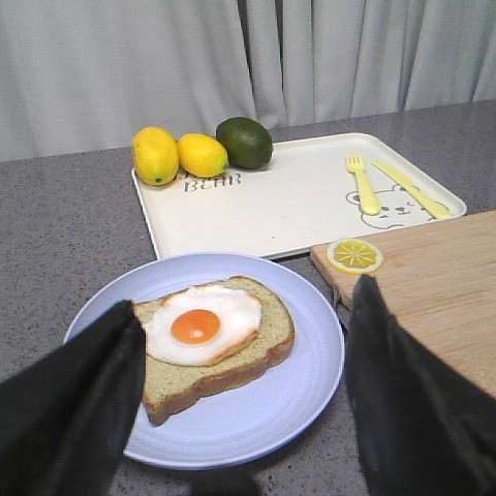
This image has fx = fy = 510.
Quick one: the bread slice located at (x=174, y=388) or the wooden cutting board located at (x=481, y=291), which is farther out from the camera? -> the wooden cutting board
Before I do anything, I need to know how wide the lime located at (x=245, y=136) is. No need to be exact. -> 6 cm
camera to the plate located at (x=236, y=426) distance pls
No need to be exact. -> 38 cm
What's the z-distance of the fried egg located at (x=204, y=324) from the camera? No need to be exact. -> 42 cm
Compute the depth of the lime located at (x=245, y=136) in camera coordinates. No need to be exact. -> 69 cm
